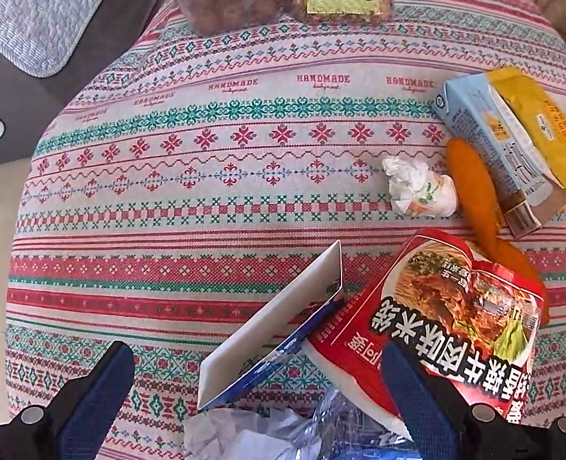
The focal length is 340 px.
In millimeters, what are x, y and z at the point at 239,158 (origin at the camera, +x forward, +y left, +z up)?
(235, 31, 51)

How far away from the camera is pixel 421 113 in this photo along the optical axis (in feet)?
0.77

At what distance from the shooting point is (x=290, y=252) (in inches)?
8.49

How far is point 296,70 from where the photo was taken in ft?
0.82

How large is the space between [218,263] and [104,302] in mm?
92

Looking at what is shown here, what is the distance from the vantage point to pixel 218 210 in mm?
226

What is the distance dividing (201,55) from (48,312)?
0.26 meters

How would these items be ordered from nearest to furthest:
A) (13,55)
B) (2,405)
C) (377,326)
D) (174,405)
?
(377,326) < (174,405) < (13,55) < (2,405)

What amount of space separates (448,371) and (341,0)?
28.9cm

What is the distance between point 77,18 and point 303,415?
23.29 inches

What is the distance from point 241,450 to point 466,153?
0.22 metres

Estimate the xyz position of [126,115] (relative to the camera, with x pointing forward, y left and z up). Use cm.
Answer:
(26.1, 13.6, 10.4)

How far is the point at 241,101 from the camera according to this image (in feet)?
0.82

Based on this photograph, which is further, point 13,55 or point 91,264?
point 13,55

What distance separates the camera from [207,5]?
0.797ft

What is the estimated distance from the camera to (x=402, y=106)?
0.778 feet

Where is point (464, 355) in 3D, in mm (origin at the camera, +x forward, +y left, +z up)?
(117, -76, -50)

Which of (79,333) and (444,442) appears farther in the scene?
(79,333)

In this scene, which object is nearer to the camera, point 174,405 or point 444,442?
point 444,442

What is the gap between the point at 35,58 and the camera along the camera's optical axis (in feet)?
1.02

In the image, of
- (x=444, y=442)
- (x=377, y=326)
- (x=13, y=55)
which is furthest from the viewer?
(x=13, y=55)

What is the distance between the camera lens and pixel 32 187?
254 millimetres

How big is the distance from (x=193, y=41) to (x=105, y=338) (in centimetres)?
27.5
